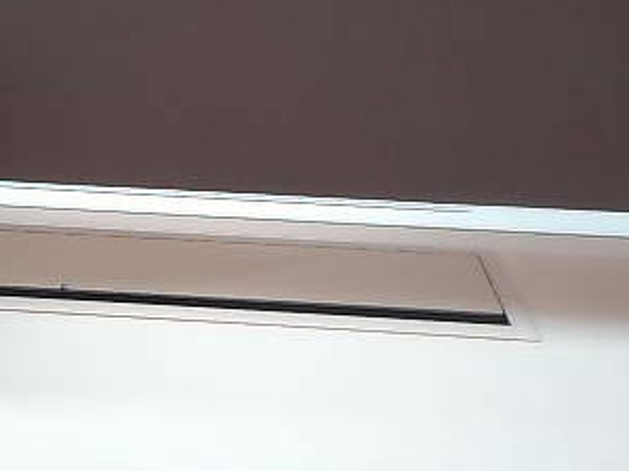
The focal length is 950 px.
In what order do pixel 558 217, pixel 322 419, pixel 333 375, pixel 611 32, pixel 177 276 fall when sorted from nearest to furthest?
pixel 322 419 → pixel 333 375 → pixel 177 276 → pixel 611 32 → pixel 558 217

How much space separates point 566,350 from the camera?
526 mm

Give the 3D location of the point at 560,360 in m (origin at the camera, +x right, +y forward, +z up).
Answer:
(0.127, 0.516, -0.065)

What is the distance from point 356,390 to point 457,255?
19.0 centimetres

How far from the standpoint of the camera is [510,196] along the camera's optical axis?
0.66m

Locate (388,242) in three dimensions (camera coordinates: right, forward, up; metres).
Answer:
(0.048, 0.643, -0.005)

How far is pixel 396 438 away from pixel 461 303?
150mm

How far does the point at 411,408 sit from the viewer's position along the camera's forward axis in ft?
1.50

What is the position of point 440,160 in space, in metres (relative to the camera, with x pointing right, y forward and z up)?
(0.083, 0.649, 0.050)

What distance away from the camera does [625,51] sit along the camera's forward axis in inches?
24.41

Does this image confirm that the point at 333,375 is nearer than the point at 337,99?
Yes

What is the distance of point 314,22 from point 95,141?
16.5 cm

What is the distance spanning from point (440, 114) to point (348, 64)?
7.0 cm

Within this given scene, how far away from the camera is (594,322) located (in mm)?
559

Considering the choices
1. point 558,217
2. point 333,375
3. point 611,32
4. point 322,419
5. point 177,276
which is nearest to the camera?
point 322,419

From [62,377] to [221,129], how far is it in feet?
0.77

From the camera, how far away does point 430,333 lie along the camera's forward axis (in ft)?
1.74

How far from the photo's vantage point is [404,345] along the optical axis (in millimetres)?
513

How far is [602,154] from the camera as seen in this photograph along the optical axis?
65.2 centimetres

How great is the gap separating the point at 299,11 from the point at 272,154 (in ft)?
0.32

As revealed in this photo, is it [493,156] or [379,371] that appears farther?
[493,156]

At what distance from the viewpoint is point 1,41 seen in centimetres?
59.7

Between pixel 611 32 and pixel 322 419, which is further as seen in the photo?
pixel 611 32
